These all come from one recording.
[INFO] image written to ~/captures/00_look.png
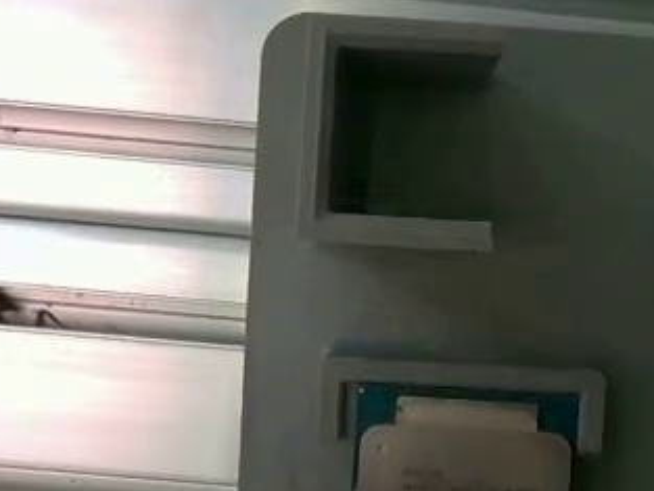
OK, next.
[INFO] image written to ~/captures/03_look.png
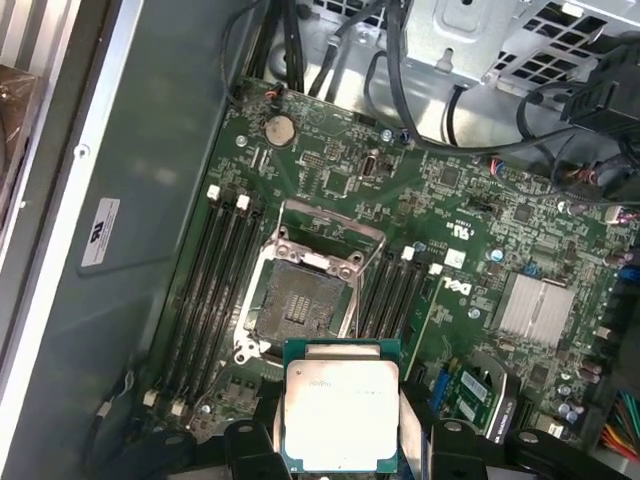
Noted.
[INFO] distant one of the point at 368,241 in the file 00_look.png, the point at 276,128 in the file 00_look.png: the point at 276,128 in the file 00_look.png
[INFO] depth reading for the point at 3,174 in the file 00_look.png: 19.2cm
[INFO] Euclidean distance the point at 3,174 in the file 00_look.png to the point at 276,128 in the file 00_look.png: 6.2cm
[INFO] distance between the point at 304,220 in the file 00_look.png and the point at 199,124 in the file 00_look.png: 5.8cm
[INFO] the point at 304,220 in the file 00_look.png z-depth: 14.0cm
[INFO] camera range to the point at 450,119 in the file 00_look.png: 17.5cm
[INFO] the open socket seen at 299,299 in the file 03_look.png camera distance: 28.0cm
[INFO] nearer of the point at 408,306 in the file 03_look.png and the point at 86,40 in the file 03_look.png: the point at 86,40 in the file 03_look.png
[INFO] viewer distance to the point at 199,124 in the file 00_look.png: 18.7cm
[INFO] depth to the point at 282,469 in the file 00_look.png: 18.0cm
